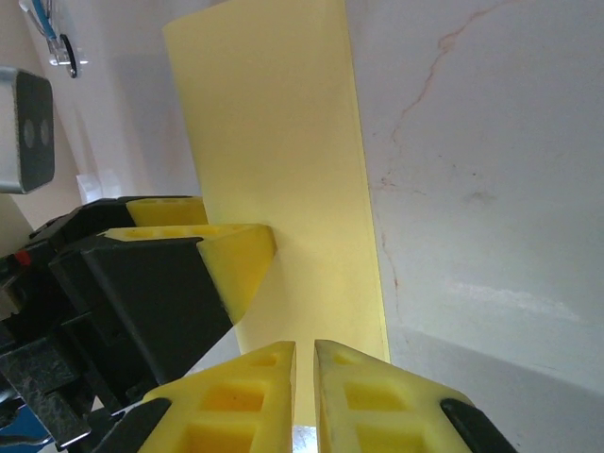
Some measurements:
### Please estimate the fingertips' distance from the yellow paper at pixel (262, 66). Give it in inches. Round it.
4 inches

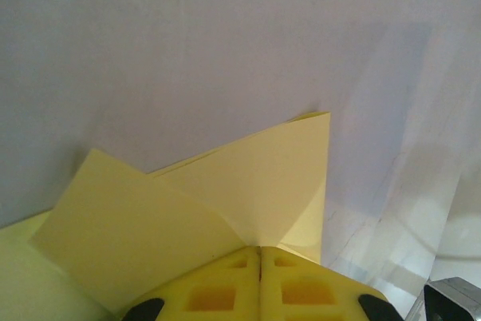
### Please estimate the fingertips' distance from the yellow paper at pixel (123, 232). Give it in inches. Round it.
2 inches

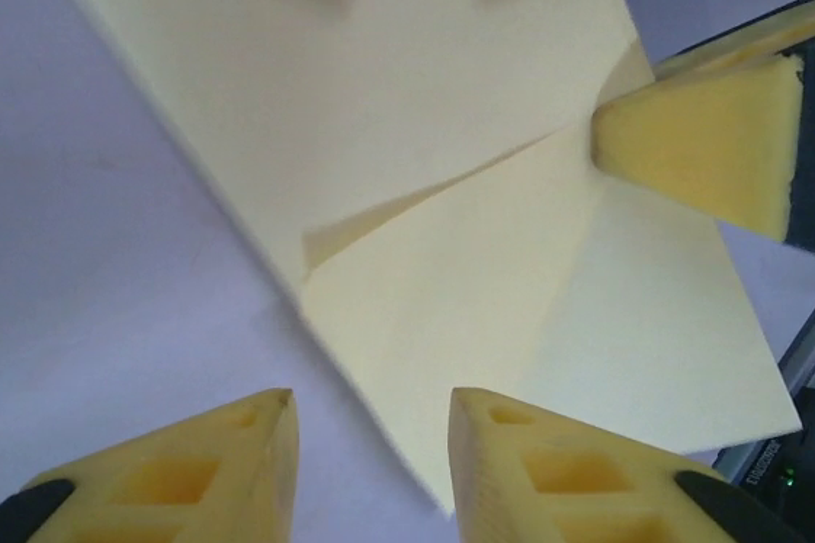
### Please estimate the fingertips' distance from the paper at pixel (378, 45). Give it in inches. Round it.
3 inches

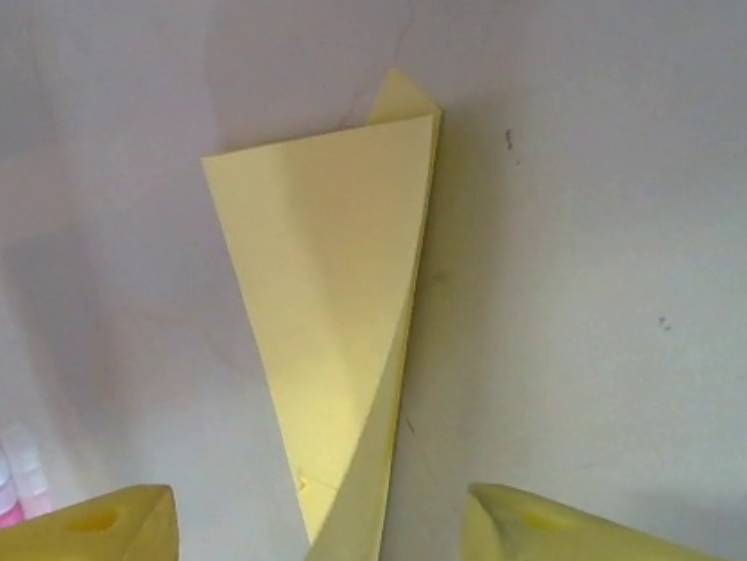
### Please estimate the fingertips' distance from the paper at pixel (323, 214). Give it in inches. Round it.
4 inches

